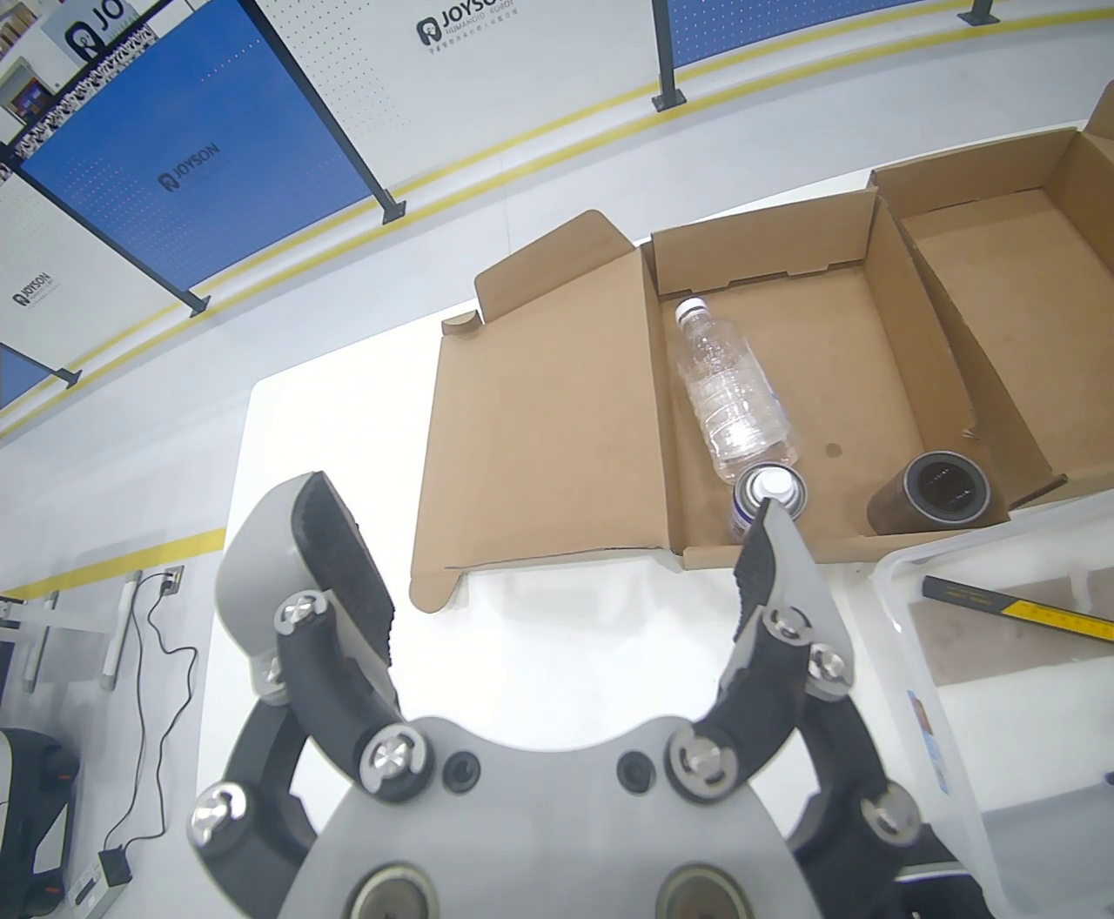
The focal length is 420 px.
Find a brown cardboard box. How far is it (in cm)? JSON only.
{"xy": [567, 441], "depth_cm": 38.6}
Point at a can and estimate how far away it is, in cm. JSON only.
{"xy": [763, 479], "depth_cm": 26.1}
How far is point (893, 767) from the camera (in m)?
0.269
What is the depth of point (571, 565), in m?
0.390
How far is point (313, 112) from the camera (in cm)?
178.6
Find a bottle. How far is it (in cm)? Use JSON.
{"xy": [744, 425], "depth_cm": 33.2}
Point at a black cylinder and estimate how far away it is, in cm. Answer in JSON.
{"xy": [942, 489], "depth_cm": 27.0}
